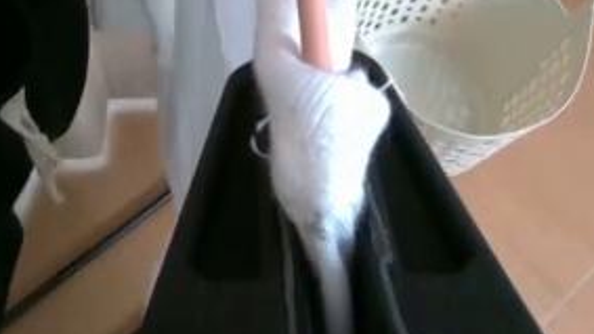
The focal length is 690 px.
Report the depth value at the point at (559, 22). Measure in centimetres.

117.4 centimetres

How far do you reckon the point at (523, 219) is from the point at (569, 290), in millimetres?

145 millimetres

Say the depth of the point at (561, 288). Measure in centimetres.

126.7 centimetres

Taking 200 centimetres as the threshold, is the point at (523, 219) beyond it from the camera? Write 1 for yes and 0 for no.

0

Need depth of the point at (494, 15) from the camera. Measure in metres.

1.277 metres

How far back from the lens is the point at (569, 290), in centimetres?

126.7 centimetres

